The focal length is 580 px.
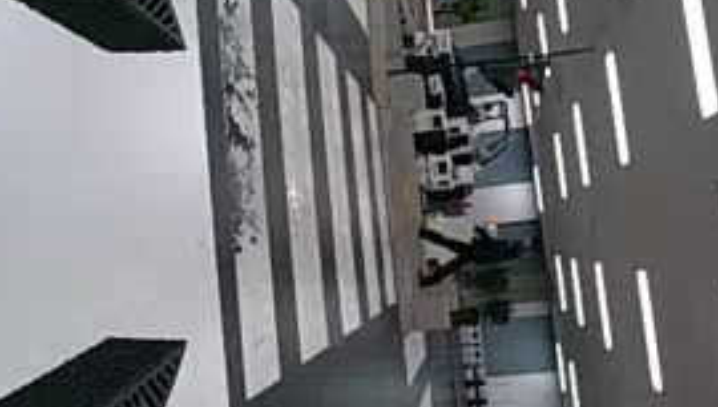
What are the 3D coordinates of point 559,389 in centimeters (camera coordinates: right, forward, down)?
(464.4, 1316.0, 430.3)

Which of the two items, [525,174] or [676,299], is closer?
[676,299]

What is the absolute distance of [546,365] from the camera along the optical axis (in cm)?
1334.1

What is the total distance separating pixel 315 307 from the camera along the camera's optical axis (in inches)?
138.00

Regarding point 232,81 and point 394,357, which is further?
point 394,357

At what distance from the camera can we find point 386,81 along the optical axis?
263.49 inches

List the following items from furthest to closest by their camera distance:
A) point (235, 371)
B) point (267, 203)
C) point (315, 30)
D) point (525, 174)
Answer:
point (525, 174) > point (315, 30) > point (267, 203) > point (235, 371)

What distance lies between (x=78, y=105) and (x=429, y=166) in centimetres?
889.0

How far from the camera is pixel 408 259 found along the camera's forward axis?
23.141ft

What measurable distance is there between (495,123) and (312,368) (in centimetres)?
1110.6

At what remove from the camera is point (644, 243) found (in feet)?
19.060

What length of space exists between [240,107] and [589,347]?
28.183 ft

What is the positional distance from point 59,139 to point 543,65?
260.36 inches

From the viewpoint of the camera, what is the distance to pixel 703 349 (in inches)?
176.39

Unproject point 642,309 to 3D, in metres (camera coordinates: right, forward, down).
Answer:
(3.083, 6.131, 1.159)

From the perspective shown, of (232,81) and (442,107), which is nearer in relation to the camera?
(232,81)

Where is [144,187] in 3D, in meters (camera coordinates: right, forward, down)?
(-0.200, 0.553, -0.015)

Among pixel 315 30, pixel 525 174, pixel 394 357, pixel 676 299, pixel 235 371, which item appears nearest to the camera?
pixel 235 371

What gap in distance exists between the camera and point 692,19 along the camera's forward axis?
3.831 metres

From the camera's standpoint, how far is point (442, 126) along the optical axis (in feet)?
30.474

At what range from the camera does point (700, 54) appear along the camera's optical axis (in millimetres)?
3790

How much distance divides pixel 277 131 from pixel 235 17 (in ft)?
2.197

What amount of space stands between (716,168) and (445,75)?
637.0cm
